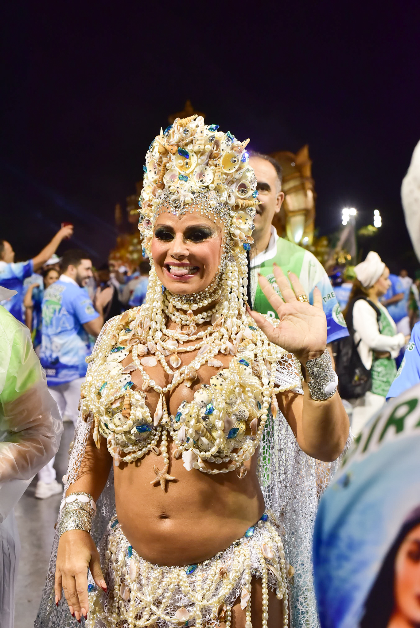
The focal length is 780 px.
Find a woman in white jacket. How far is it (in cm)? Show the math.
Position in the image: (374, 333)
Endpoints: (359, 430), (371, 250)
Apparent size = √((371 − 359)² + (430 − 250)²) = 180 px
Real size ≈ 98.7 cm
Distance = focal length × real size / apparent size = 780 × 98.7 / 180 = 427.7 cm
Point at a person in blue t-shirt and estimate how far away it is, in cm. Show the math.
Position in the image: (67, 344)
Endpoints: (50, 495), (76, 250)
Apparent size = √((76 − 50)² + (495 − 250)²) = 246 px
Real size ≈ 143.3 cm
Distance = focal length × real size / apparent size = 780 × 143.3 / 246 = 454.4 cm
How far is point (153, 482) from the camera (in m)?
2.08
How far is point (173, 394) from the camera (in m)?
2.12
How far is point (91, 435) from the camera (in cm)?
223.6
